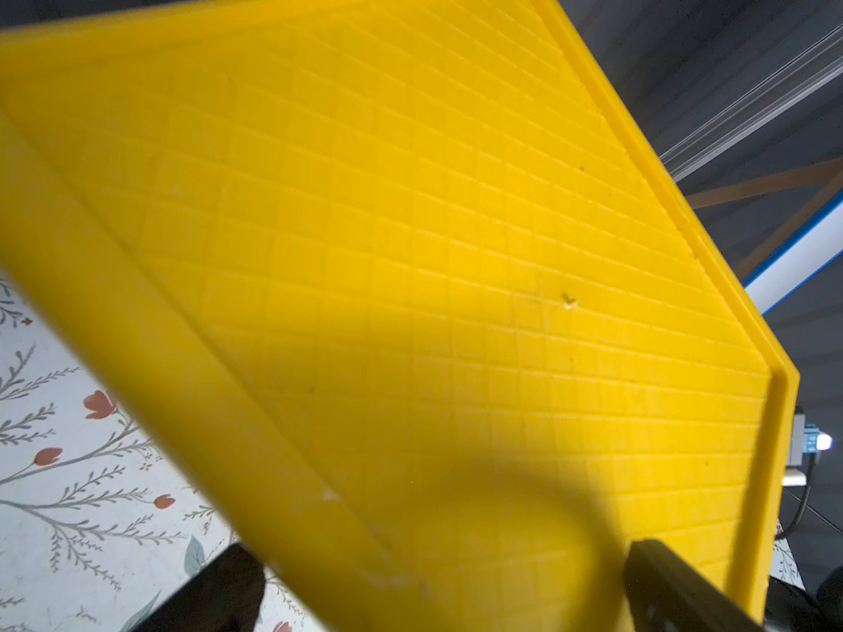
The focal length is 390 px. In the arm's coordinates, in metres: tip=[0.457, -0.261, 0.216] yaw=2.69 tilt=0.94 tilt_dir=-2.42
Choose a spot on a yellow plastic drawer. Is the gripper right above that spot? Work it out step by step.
Yellow plastic drawer: at (342, 220)
Where the gripper would land: (438, 560)
Error right in the image ~ -0.036 m
Error up in the image ~ 0.066 m
Image right, in the arm's axes = (cos(yaw), sin(yaw)) = (cos(2.69), sin(2.69)) = (-0.900, 0.436)
Image up, in the arm's axes = (-sin(yaw), cos(yaw)) = (-0.436, -0.900)
Move = error right * image right + error up * image up = -0.036 * (-0.900, 0.436) + 0.066 * (-0.436, -0.900) = (0.004, -0.075) m
New position = tip + move = (0.457, -0.261) + (0.004, -0.075) = (0.461, -0.336) m
Distance to move = sqrt(0.004**2 + (-0.075)**2) = 0.075 m
Lined up (within 0.02 m)? 0.075 >= 0.02, so no
